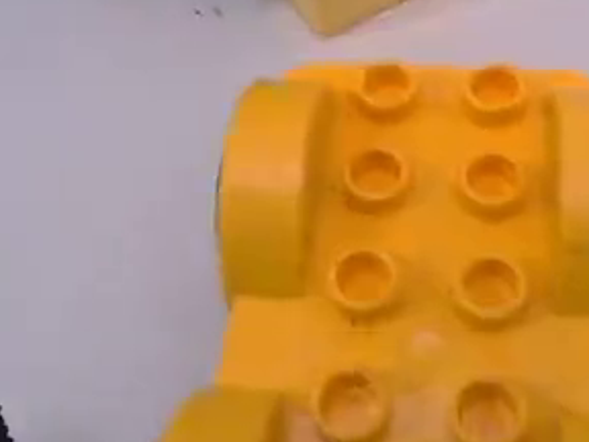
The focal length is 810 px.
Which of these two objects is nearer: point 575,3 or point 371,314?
point 371,314

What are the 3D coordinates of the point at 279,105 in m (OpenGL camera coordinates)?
(-0.002, 0.016, -0.111)

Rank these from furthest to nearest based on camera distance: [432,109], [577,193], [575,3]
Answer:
[575,3] > [432,109] > [577,193]

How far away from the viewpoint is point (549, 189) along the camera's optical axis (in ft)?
0.344

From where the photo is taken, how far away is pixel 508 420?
3.67 inches

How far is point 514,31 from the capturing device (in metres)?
0.153

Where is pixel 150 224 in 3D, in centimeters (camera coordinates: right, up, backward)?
(-2.4, 0.0, -14.3)

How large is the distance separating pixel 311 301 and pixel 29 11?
4.24 inches

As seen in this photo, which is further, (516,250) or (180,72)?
(180,72)

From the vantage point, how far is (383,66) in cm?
12.3

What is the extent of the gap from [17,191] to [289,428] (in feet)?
0.262

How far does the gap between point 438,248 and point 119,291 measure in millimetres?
57

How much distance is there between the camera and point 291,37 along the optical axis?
0.160 meters

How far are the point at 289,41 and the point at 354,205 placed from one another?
0.198 feet

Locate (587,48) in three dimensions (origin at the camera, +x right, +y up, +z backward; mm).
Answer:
(57, 33, -148)

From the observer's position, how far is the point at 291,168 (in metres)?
0.105

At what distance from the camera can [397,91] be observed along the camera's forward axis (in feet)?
0.401

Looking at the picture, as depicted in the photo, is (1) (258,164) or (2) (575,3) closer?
(1) (258,164)

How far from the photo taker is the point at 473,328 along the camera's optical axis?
0.101 m

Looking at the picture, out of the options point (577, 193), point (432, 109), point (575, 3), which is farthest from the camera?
point (575, 3)

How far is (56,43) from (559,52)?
0.335 feet

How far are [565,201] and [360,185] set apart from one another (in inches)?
1.19

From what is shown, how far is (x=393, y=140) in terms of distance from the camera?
0.386ft
